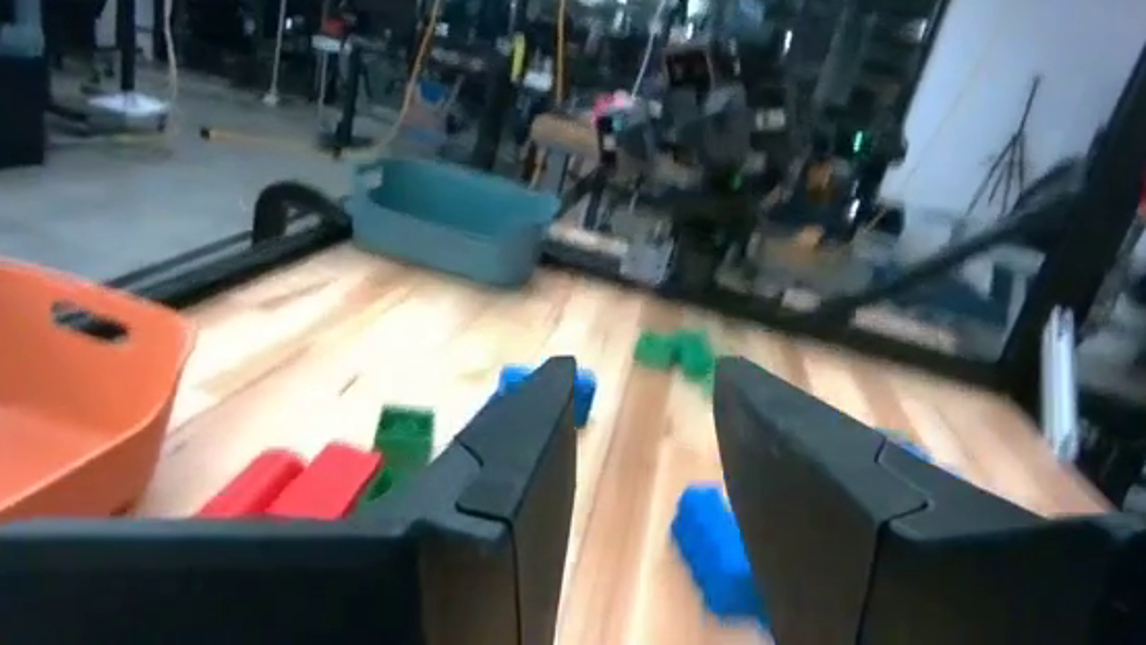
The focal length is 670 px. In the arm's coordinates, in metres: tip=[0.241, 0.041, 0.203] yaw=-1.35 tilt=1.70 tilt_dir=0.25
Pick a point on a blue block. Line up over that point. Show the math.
Blue block: at (705, 529)
Going straight down, the gripper lands: below the image
Offset right in the image ≈ 0.092 m
Offset up in the image ≈ 0.208 m
Image right, in the arm's axes = (cos(yaw), sin(yaw)) = (cos(-1.35), sin(-1.35)) = (0.219, -0.976)
Image up, in the arm's axes = (-sin(yaw), cos(yaw)) = (0.976, 0.219)
Move = offset right · image right + offset up · image up = 0.092 · (0.219, -0.976) + 0.208 · (0.976, 0.219) = (0.223, -0.044) m
Goal = tip + move = (0.241, 0.041) + (0.223, -0.044) = (0.464, -0.003) m
Length of the move = √(0.223² + (-0.044)²) = 0.227 m
Already lined up (within 0.02 m)? 0.227 ≥ 0.02, so no
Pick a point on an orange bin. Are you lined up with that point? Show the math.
Orange bin: at (46, 355)
Going straight down, the gripper lands: below the image
Offset right in the image ≈ -0.254 m
Offset up in the image ≈ 0.215 m
Image right, in the arm's axes = (cos(yaw), sin(yaw)) = (cos(-1.35), sin(-1.35)) = (0.219, -0.976)
Image up, in the arm's axes = (-sin(yaw), cos(yaw)) = (0.976, 0.219)
Move = offset right · image right + offset up · image up = -0.254 · (0.219, -0.976) + 0.215 · (0.976, 0.219) = (0.154, 0.295) m
Goal = tip + move = (0.241, 0.041) + (0.154, 0.295) = (0.395, 0.336) m
Length of the move = √(0.154² + 0.295²) = 0.333 m
Lined up (within 0.02 m)? 0.333 ≥ 0.02, so no
